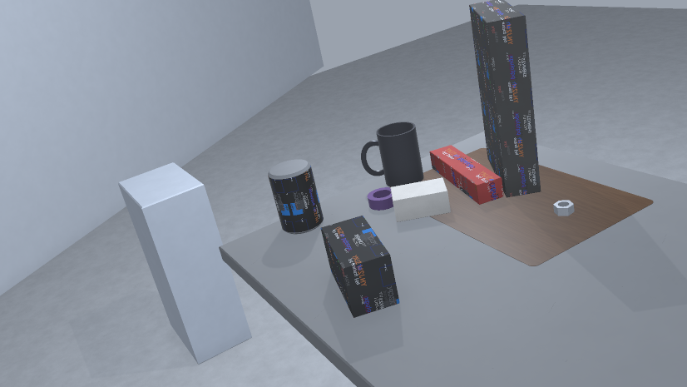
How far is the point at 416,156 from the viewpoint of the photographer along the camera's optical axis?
47.04 inches

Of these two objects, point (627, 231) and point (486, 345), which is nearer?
point (486, 345)

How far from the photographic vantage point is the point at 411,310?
854 mm

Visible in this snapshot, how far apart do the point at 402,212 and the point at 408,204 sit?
1.8cm

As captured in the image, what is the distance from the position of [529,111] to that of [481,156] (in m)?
0.248

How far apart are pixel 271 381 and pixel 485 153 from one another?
1.242 metres

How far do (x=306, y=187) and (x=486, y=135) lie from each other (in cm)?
35.2

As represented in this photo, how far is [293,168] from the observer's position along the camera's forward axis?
1098mm

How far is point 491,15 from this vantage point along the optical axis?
1.015 meters

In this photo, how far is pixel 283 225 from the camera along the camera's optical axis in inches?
44.42

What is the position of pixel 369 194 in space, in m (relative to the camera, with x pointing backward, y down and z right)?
(-1.164, 0.001, 0.046)

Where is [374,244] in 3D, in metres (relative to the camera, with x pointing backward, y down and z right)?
(-0.876, 0.067, 0.041)

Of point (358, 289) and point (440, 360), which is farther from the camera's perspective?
point (358, 289)

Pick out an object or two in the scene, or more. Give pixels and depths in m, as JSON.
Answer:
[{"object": "box", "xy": [420, 200], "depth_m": 1.070}]

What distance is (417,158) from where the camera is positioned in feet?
3.937

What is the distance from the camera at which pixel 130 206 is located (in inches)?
90.20

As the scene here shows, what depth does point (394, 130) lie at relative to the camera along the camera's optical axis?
1234mm
